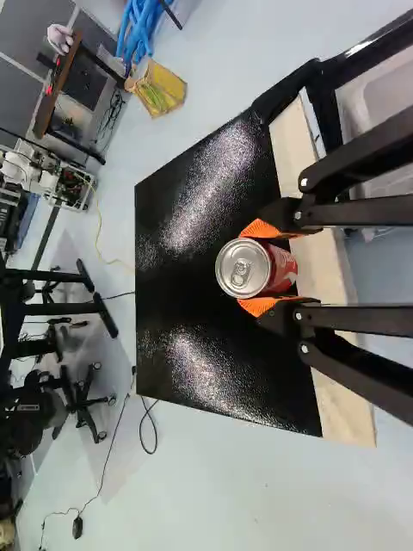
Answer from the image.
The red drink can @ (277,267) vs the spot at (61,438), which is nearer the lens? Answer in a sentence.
In this photo, of the red drink can @ (277,267) and the spot at (61,438), the one closer to the camera is the red drink can @ (277,267).

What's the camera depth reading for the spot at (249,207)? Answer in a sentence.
Relative to the camera, the spot at (249,207) sits at a depth of 1.0 ft.

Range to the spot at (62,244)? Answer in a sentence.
The depth of the spot at (62,244) is 9.7 ft.

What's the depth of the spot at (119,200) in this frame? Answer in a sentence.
The camera's distance to the spot at (119,200) comes out to 7.2 ft.

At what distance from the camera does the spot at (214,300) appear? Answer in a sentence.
The estimated depth of the spot at (214,300) from the camera is 1.1 ft.

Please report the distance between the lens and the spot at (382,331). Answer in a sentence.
Measured from the camera, the spot at (382,331) is 0.3 ft away.

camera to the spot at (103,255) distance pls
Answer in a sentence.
The spot at (103,255) lies at roughly 7.3 ft from the camera.

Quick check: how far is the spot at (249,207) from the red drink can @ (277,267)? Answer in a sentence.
From the spot at (249,207) to the red drink can @ (277,267) it is 0.5 ft.

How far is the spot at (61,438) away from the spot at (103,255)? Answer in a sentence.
The Euclidean distance from the spot at (61,438) to the spot at (103,255) measures 6.8 ft.

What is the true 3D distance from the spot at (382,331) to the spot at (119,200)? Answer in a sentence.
The spot at (382,331) and the spot at (119,200) sit about 8.2 ft from each other.

